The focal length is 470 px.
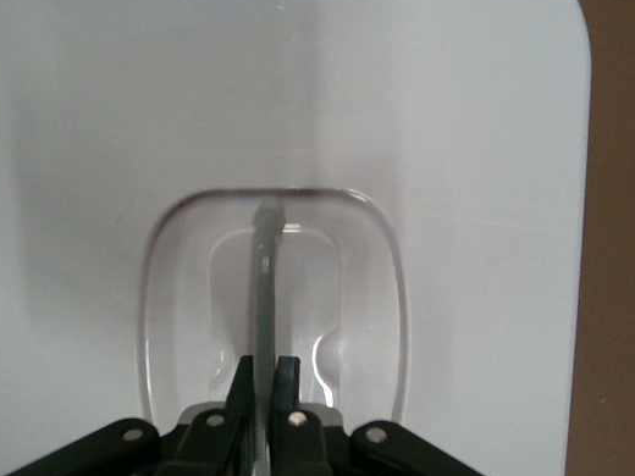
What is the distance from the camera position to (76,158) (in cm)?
16.4

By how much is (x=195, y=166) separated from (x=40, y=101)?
57mm

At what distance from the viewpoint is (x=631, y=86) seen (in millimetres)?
317

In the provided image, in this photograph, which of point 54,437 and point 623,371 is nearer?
point 54,437

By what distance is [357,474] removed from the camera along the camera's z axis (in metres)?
0.11

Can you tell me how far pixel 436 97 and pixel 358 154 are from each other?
0.113 ft

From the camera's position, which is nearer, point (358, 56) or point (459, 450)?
point (358, 56)

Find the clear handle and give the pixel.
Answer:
[266, 278]

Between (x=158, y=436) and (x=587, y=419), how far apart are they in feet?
1.12

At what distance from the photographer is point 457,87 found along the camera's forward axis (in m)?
0.17

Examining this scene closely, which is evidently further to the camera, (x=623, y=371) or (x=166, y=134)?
(x=623, y=371)

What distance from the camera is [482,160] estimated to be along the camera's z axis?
0.17m

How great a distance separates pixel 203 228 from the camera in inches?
6.92

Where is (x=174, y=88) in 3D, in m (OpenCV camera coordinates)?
(-0.050, -0.052, 0.162)

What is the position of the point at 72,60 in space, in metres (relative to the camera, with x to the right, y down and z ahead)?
(-0.084, -0.061, 0.155)

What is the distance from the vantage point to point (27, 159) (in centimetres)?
16.1

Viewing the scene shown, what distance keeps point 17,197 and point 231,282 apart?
3.23 inches

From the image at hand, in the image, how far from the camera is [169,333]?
0.18m
